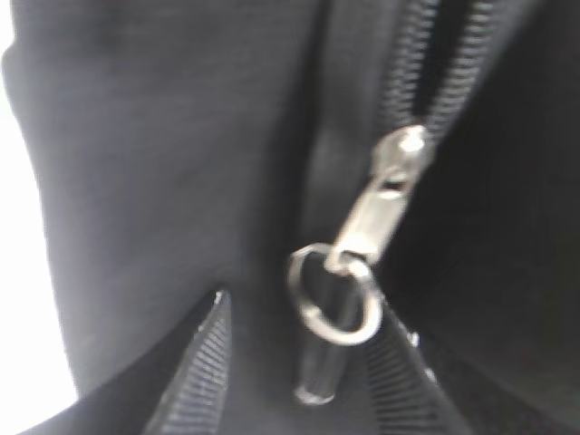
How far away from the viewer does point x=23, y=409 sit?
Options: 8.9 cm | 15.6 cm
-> 15.6 cm
